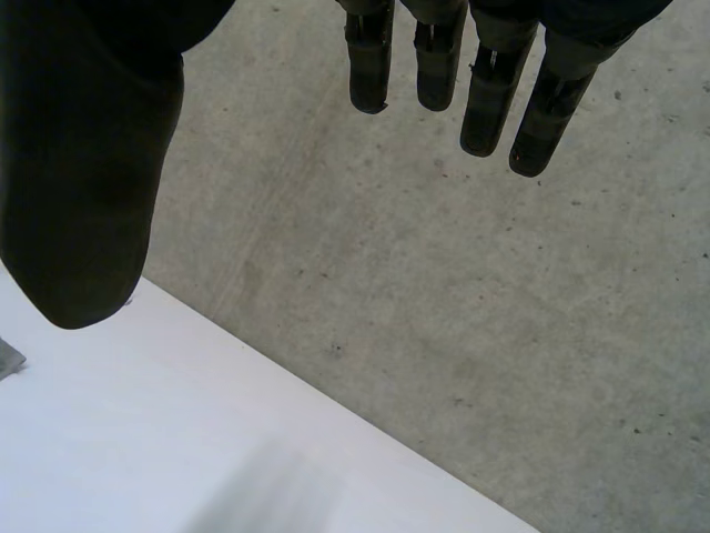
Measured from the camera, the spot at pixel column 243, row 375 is 64.4 cm away.
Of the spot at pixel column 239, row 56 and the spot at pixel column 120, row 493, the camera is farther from the spot at pixel column 239, row 56.
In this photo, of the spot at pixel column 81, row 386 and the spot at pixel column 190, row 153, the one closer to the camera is the spot at pixel column 81, row 386.
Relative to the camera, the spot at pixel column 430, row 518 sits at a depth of 55.9 cm.
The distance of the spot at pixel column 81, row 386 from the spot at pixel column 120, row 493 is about 14.5 cm.
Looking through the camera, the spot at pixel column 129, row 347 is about 58.4 cm away.
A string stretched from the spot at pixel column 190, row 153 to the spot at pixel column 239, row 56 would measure 17.4 cm.
